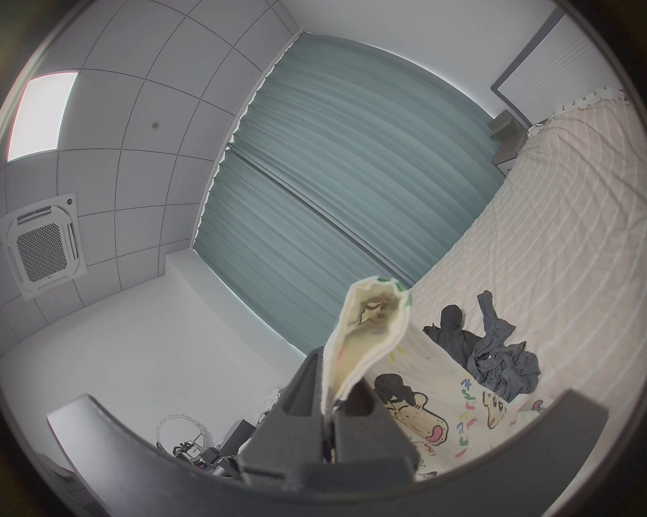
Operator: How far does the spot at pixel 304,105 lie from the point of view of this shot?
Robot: approx. 53.8 in
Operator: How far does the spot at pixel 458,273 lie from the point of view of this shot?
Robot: approx. 33.5 in
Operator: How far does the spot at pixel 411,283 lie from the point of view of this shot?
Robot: approx. 58.8 in
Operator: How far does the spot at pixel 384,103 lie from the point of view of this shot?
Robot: approx. 45.6 in
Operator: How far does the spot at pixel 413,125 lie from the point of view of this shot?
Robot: approx. 45.2 in
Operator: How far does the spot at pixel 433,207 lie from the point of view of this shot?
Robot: approx. 51.0 in
